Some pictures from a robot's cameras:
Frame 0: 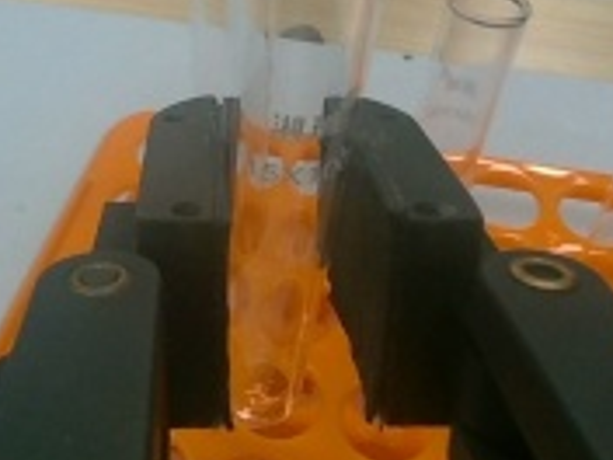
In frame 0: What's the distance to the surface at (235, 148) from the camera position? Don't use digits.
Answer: nine centimetres
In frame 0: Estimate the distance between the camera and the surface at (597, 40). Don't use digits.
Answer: thirty-seven centimetres
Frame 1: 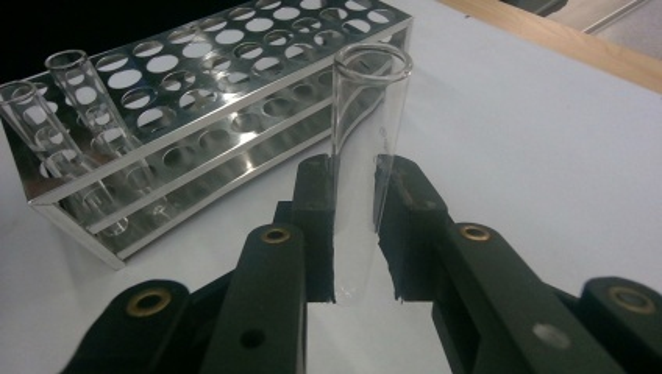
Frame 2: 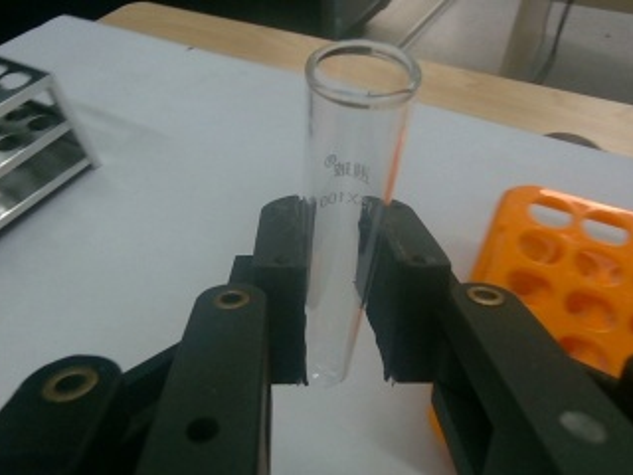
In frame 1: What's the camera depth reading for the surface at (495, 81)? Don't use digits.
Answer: thirty centimetres
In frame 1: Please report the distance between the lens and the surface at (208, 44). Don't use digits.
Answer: twenty-two centimetres
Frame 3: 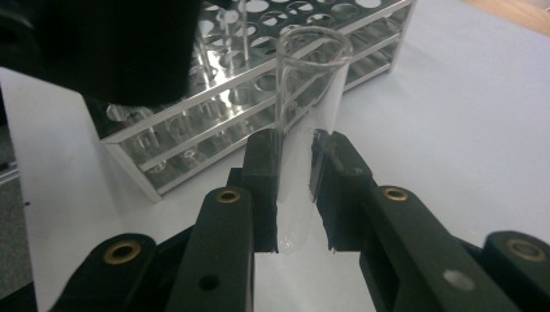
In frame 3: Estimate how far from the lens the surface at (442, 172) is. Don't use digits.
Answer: twenty centimetres
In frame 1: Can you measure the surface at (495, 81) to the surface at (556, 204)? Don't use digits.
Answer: fourteen centimetres
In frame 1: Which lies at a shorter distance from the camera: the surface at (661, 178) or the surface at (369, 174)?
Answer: the surface at (369, 174)
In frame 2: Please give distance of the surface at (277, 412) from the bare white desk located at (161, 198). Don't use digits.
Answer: seventeen centimetres
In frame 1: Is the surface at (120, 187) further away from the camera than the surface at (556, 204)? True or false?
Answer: false
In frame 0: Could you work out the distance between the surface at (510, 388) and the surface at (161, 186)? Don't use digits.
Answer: four centimetres
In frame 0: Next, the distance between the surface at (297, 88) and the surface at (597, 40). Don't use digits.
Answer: thirty-three centimetres
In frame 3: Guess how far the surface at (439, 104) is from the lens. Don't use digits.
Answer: twenty-four centimetres
